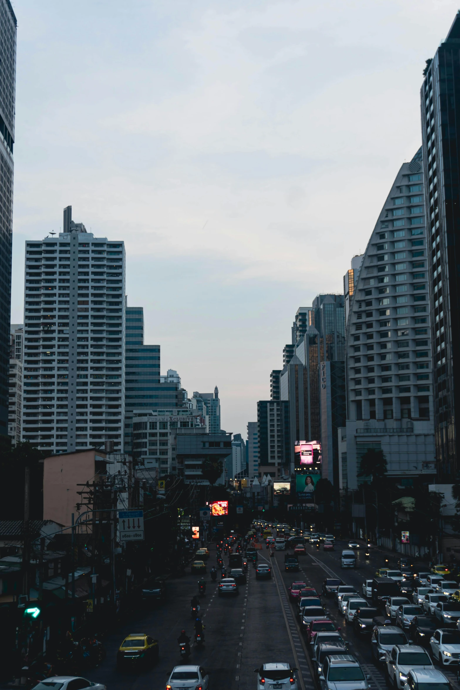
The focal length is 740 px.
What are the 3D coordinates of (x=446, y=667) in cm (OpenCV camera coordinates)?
(875, 1302, 2980)

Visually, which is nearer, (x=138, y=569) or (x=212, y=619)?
(x=212, y=619)

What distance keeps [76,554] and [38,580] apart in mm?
19747

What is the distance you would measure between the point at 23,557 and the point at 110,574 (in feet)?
103

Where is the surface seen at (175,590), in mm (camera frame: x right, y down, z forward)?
(-4962, 22381, 67375)

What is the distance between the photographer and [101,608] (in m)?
48.7

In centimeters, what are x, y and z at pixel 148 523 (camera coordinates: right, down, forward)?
(-845, 1856, 7662)

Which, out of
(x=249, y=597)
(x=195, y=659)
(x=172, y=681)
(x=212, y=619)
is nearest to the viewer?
(x=172, y=681)

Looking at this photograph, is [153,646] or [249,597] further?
[249,597]

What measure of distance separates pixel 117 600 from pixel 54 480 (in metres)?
21.8

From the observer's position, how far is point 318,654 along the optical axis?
29.8 meters

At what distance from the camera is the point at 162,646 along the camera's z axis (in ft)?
126

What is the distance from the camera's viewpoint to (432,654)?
32.3 metres

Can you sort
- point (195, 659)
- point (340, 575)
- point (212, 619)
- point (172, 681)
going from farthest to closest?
1. point (340, 575)
2. point (212, 619)
3. point (195, 659)
4. point (172, 681)

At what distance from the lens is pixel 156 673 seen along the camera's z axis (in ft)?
105

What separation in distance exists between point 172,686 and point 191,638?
13.9 meters

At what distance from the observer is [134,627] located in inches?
1806

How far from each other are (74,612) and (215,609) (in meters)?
12.2

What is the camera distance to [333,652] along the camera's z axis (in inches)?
1110

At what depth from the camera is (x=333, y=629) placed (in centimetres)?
3512

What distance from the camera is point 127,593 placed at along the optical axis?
6234 cm

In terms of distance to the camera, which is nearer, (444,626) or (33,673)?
(33,673)

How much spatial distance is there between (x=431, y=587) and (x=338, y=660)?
92.9 feet
